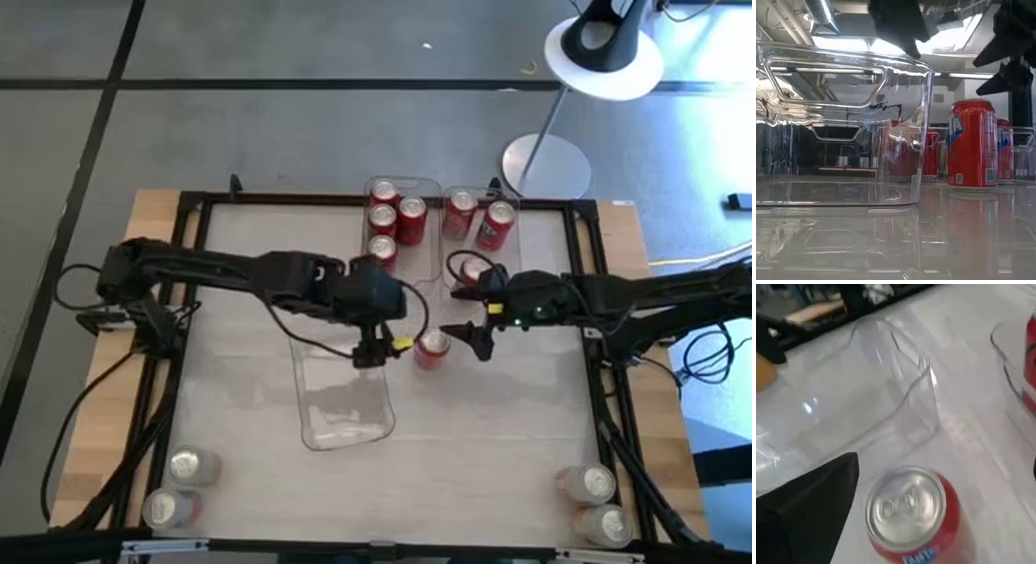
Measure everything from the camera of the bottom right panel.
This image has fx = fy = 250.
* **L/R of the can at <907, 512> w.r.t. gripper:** Left
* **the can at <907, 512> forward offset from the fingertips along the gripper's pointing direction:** 31mm
